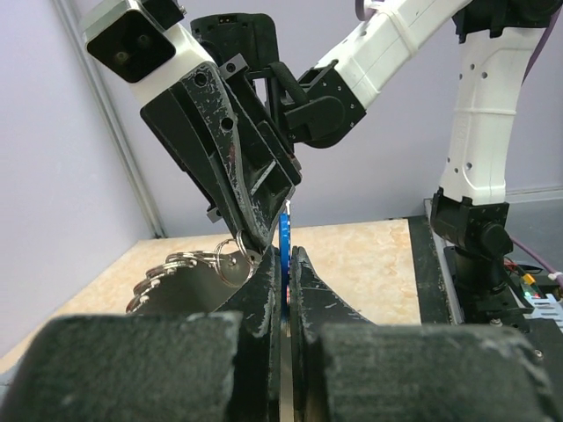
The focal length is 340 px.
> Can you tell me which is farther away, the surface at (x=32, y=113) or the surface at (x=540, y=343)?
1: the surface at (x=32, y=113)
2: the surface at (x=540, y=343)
1
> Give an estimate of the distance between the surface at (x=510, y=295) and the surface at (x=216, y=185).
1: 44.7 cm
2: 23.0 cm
1
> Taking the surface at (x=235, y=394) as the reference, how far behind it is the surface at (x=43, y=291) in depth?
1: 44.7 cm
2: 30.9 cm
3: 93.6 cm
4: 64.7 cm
4
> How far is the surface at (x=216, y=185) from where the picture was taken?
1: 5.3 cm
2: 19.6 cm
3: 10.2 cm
2
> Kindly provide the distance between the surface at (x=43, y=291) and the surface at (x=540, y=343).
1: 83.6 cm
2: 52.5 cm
1
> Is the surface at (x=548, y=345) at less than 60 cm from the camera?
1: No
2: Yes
2
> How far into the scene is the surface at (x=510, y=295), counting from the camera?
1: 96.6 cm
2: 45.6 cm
2
